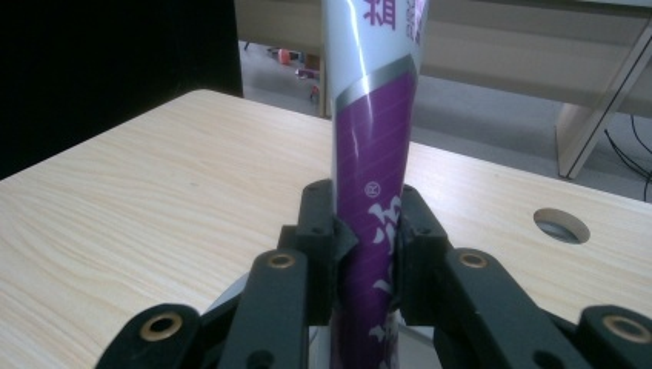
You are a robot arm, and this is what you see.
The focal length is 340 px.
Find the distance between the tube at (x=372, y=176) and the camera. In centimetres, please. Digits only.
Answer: 7.9
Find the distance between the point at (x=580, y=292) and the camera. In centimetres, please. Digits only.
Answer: 26.8
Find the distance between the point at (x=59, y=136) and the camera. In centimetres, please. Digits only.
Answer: 80.6
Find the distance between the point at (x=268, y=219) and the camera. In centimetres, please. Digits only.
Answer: 32.4
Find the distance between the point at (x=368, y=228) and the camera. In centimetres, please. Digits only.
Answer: 8.0
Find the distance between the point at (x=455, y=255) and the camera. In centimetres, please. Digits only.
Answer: 7.1
